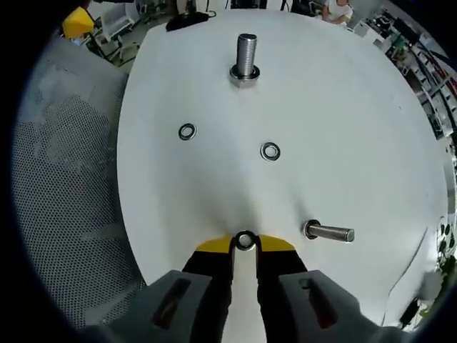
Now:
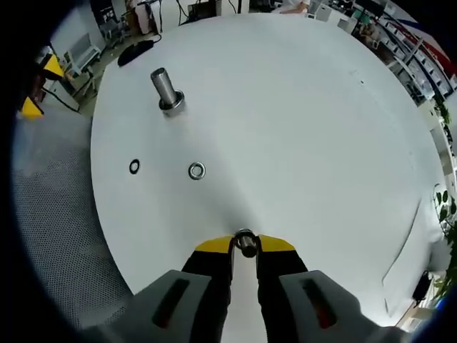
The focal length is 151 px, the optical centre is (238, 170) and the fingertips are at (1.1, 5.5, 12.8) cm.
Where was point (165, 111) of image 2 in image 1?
[235, 80]
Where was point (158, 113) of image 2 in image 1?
[223, 83]
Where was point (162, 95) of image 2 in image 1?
[239, 62]
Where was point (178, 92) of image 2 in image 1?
[255, 67]
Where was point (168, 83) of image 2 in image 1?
[253, 53]
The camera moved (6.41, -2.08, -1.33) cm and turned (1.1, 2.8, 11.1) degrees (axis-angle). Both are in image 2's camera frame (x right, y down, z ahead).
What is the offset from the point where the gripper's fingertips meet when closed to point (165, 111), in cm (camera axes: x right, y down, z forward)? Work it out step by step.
Same point in image 1: (235, 80)
Lens distortion: too large to triangulate
Estimated depth: about 16.8 cm
Right of the camera: about -9.5 cm
Down from the camera: about -7.7 cm
Offset = (right, down, depth) - fingertips = (-9.5, -7.7, 16.8) - (1.1, 5.5, 12.8) = (-10.6, -13.2, 4.0) cm
Would the fingertips close on that exact spot? no
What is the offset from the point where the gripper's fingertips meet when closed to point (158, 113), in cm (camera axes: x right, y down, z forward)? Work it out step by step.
Same point in image 1: (223, 83)
Lens distortion: too large to triangulate
Estimated depth: about 18.2 cm
Right of the camera: about -11.4 cm
Down from the camera: about -8.1 cm
Offset = (right, down, depth) - fingertips = (-11.4, -8.1, 18.2) - (1.1, 5.5, 12.8) = (-12.5, -13.6, 5.4) cm
Would the fingertips close on that exact spot? no
